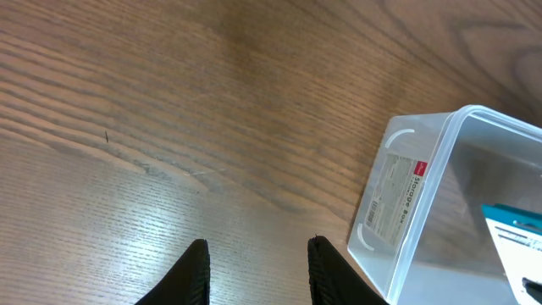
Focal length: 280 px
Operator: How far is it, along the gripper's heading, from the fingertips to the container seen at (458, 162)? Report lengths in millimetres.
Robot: 223
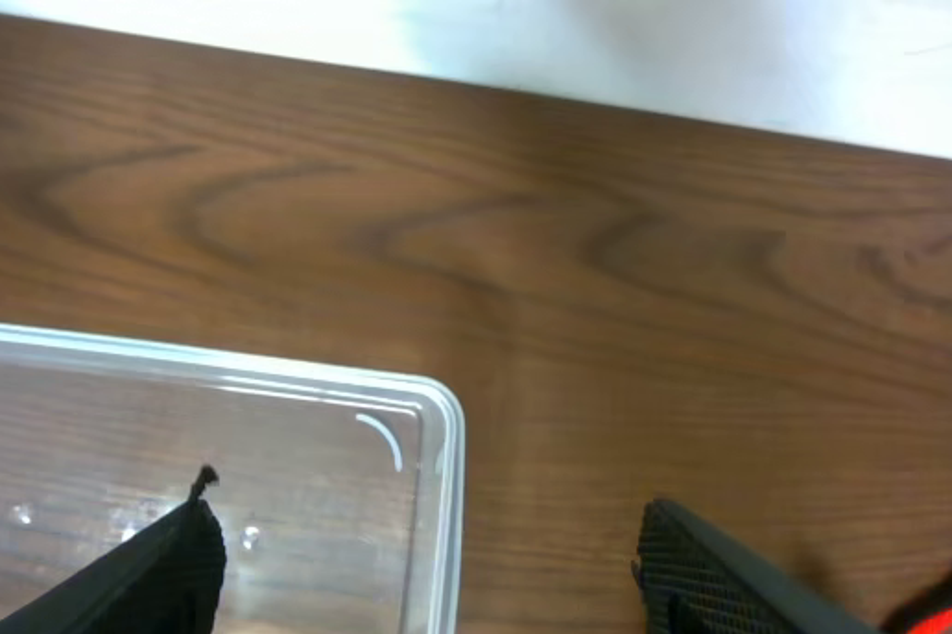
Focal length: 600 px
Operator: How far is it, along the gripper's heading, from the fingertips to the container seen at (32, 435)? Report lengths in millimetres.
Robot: 197
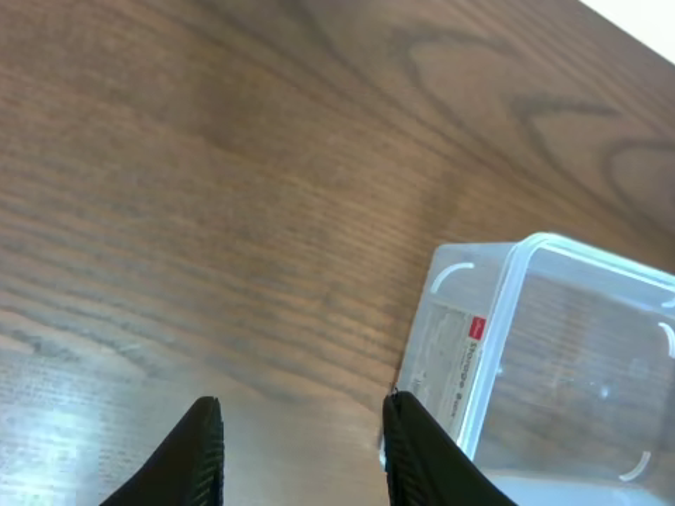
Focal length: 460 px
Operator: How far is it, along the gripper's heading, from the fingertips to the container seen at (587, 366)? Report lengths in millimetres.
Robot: 234
